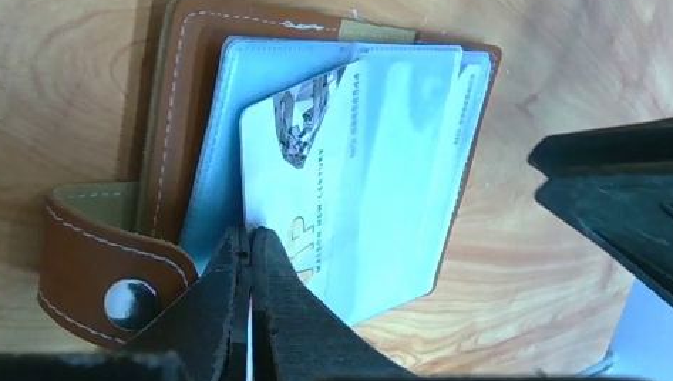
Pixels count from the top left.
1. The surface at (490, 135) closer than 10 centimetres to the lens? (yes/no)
No.
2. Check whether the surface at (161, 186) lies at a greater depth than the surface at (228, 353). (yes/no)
Yes.
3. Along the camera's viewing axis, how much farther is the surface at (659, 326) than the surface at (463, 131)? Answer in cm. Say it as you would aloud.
Fifty-five centimetres.
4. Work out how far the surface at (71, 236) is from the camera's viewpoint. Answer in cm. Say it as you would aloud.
Eleven centimetres.
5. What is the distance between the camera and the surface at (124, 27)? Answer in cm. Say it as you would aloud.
Twelve centimetres.
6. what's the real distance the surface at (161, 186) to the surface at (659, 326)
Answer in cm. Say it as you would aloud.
Seventy-eight centimetres.
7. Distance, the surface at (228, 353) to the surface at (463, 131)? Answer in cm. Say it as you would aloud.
Seventeen centimetres.
